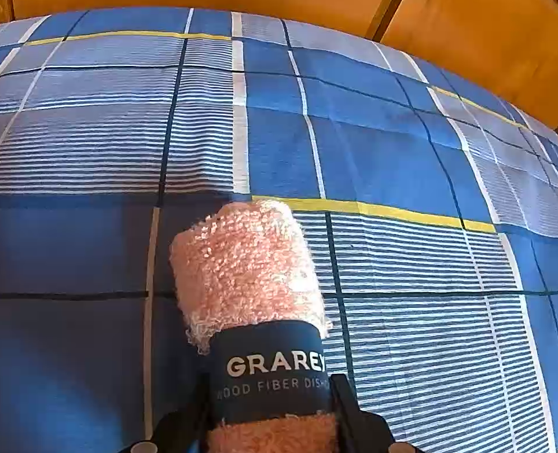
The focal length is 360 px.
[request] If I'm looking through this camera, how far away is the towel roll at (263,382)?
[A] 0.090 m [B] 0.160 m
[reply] A
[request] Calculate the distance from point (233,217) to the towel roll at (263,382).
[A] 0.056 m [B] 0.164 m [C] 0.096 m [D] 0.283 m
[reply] A
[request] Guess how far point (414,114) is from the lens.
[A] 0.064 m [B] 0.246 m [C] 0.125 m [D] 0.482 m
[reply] B
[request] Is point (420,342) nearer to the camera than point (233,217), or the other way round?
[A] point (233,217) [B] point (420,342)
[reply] A
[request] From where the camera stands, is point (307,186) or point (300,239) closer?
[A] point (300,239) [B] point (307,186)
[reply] A
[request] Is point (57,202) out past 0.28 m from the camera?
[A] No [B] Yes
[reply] A
